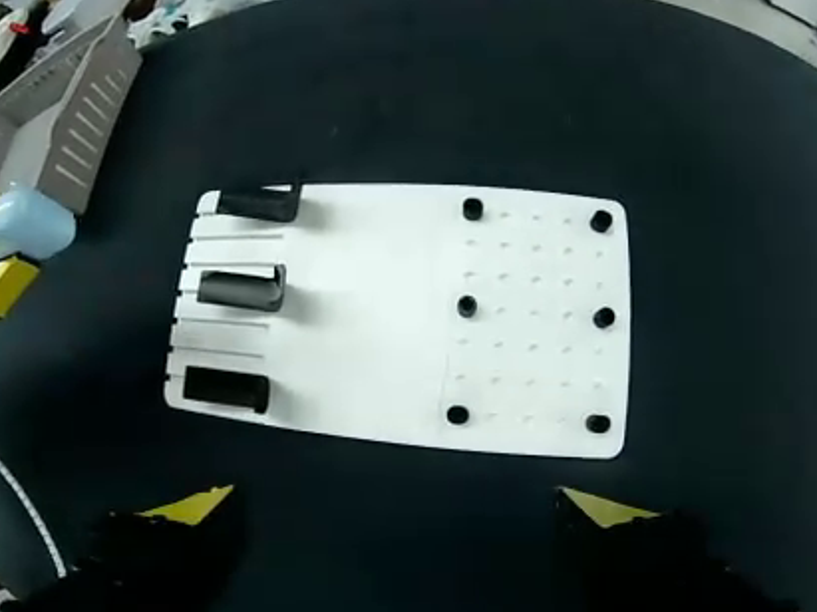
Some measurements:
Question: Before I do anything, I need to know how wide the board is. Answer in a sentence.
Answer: I'd put it at 15.7 cm.

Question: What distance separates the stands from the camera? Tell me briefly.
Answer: 23.3 cm, roughly.

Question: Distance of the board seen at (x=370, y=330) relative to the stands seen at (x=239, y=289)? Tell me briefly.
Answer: Close to 8.2 cm.

